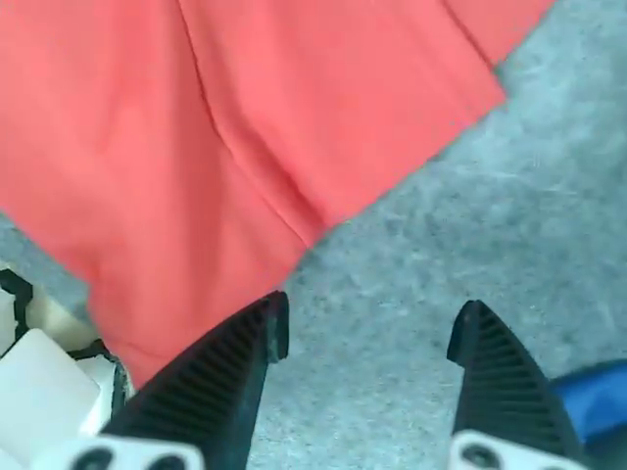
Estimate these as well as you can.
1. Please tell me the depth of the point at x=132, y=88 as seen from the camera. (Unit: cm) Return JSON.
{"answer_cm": 16.5}
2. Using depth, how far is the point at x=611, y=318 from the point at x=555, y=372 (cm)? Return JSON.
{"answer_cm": 3.8}
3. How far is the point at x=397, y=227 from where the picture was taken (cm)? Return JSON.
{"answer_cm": 18.8}
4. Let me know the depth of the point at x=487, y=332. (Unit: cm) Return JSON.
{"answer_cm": 10.8}
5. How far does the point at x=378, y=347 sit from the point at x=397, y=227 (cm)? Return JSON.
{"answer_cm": 6.4}
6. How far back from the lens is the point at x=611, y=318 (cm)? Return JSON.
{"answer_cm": 20.9}
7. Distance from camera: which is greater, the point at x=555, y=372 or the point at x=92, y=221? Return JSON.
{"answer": "point at x=555, y=372"}
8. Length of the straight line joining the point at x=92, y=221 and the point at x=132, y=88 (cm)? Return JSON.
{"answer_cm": 6.0}
